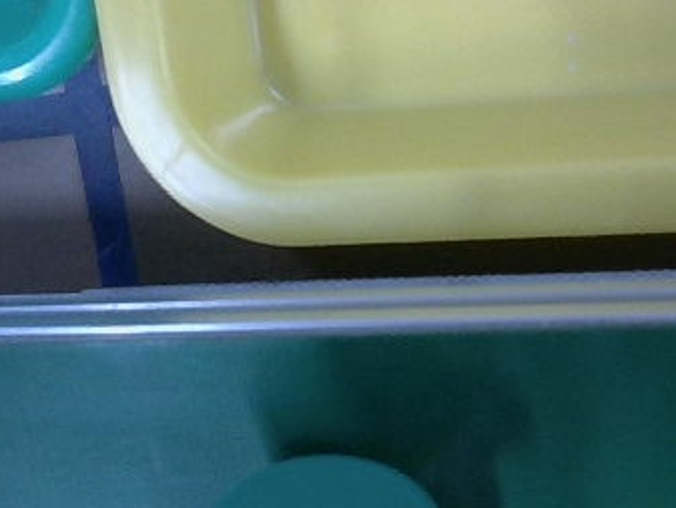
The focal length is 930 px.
What distance is the surface at [564, 462] from the camera at? Use a full sentence.
In camera coordinates, the surface at [564, 462] has a depth of 149 millimeters.
Does the surface at [588, 73] sit beyond the 90 millimeters mark from the camera? Answer yes or no.
yes
Tell me how far into the scene the surface at [189, 294] sits, measured from the camera. Use a full sentence.
The distance from the camera to the surface at [189, 294] is 177 millimeters.
From the viewpoint of this shot, is the surface at [510, 109] under 300 millimeters away? Answer yes or no.
yes
am i right that the surface at [293, 270] is further from camera than the surface at [512, 474]
Answer yes or no.
yes
What is the Euclidean distance between the surface at [564, 462] and the surface at [588, 73]? Use a full sentence.
Measured point to point, the surface at [564, 462] and the surface at [588, 73] are 88 millimeters apart.
The surface at [113, 314]: more than 300 millimeters from the lens or not? Answer yes or no.
no
Estimate the distance that separates the surface at [512, 474] and the surface at [189, 294]. Use a full sentence.
A straight line from the surface at [512, 474] to the surface at [189, 294] would be 68 millimeters long.
